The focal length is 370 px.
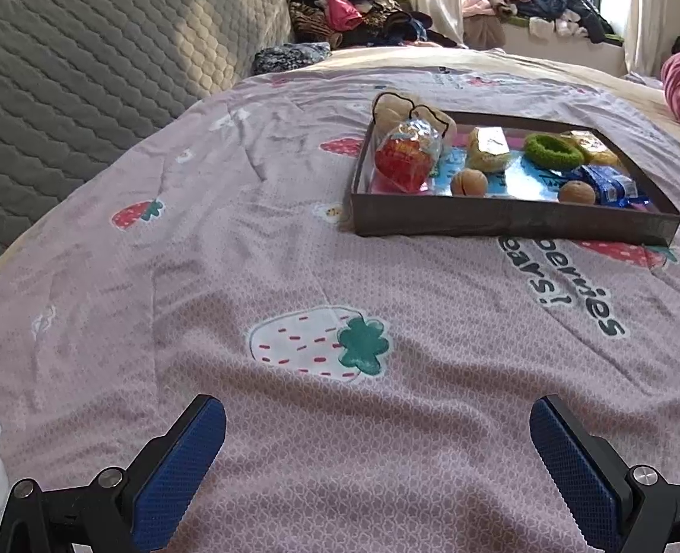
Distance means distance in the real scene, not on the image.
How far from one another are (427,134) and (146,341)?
0.922 feet

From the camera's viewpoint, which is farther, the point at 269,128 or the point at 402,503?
the point at 269,128

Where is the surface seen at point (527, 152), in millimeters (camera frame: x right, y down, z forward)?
(208, -143, 359)

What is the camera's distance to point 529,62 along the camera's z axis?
111.8 centimetres

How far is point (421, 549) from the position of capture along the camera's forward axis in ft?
0.339

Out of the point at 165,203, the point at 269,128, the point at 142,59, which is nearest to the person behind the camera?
the point at 165,203

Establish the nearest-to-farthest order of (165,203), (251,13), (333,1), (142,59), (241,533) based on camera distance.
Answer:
(241,533) → (165,203) → (142,59) → (251,13) → (333,1)

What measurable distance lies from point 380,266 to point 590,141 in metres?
0.328

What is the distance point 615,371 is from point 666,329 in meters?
0.063

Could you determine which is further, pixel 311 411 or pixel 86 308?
pixel 86 308

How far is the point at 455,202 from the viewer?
0.260 metres

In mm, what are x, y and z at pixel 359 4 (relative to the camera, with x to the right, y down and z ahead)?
(57, -1400, 1507)

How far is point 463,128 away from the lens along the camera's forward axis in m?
0.426

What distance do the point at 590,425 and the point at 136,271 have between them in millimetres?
319

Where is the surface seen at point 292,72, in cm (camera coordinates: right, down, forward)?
(-12.7, -49.9, 80.0)

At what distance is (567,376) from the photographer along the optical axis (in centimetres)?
15.3

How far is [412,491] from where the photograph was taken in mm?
125

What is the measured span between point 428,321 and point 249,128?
0.444 meters

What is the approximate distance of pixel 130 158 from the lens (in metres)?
0.466

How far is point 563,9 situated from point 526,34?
418mm

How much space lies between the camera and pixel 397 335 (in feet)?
0.637

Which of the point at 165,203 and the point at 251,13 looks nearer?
the point at 165,203

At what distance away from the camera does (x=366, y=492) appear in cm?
12.7
